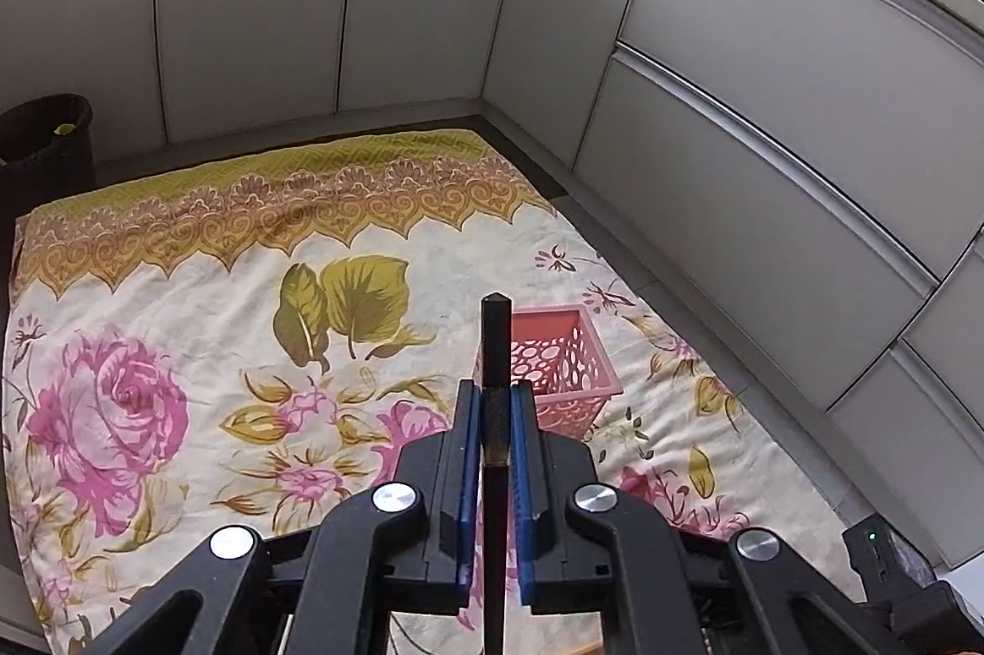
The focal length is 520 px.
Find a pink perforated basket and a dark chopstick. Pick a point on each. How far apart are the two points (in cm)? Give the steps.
Pink perforated basket: at (563, 368), depth ≈ 36.5 cm
Dark chopstick: at (497, 343), depth ≈ 12.9 cm
Gap across the image ≈ 6.9 cm
Depth gap = 36.5 - 12.9 = 23.6 cm
Straight-line distance = √(gap across the image² + depth gap²) = √(6.9² + 23.6²) = 24.6 cm
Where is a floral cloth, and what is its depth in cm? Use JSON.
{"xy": [162, 326], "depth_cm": 37.1}
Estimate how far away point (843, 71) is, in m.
0.596
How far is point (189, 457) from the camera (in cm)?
30.6
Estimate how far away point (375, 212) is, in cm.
54.4
